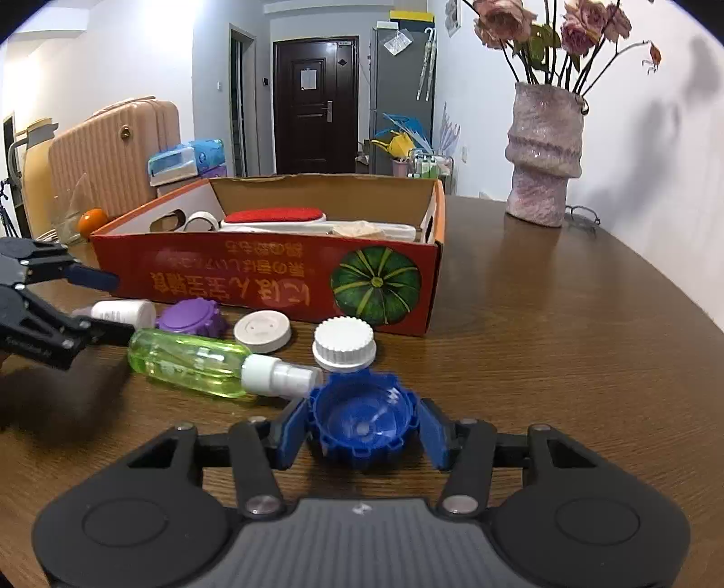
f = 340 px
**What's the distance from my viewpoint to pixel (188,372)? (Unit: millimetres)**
174 millimetres

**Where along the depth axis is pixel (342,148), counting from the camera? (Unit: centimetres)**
423.8 centimetres

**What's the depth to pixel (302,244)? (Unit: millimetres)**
209 millimetres

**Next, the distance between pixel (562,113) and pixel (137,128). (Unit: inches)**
27.5 inches

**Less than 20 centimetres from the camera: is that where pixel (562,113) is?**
No

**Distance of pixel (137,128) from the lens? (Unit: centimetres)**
41.3 centimetres

